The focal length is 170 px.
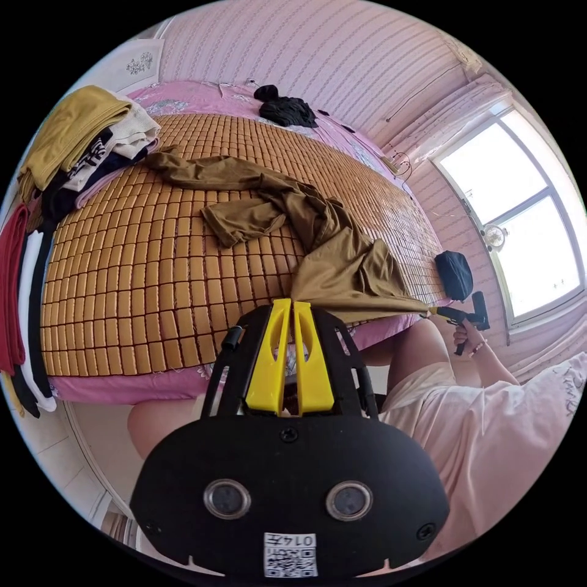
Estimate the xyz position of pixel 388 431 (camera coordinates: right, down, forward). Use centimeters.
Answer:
(3.3, 4.7, 4.5)

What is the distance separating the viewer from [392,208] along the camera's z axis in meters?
0.741

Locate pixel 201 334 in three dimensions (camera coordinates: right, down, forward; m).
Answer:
(-0.139, 0.050, 0.229)

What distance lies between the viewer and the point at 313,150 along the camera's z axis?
1.889 feet

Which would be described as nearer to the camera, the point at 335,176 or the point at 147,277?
the point at 147,277

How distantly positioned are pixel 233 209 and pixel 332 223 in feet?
0.684

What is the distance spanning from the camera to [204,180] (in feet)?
0.944

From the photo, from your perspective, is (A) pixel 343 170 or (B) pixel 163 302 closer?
(B) pixel 163 302

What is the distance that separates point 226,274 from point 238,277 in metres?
0.020

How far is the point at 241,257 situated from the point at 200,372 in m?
0.199

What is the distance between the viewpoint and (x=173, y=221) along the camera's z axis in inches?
9.70

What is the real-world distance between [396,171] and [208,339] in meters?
1.855

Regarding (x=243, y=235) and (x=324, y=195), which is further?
(x=324, y=195)

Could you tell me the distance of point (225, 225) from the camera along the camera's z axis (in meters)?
0.276

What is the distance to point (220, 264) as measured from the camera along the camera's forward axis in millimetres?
272

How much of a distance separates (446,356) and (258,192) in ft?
2.308

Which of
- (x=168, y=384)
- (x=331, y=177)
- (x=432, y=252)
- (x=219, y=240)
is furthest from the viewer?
(x=432, y=252)

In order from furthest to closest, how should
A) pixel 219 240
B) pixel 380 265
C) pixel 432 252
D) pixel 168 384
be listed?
1. pixel 432 252
2. pixel 380 265
3. pixel 219 240
4. pixel 168 384

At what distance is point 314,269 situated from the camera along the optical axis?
1.067 feet

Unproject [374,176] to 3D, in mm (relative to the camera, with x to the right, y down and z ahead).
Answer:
(467, -736, 810)

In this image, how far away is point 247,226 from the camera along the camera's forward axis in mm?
304

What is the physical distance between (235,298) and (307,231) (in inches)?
7.88

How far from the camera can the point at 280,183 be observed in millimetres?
333
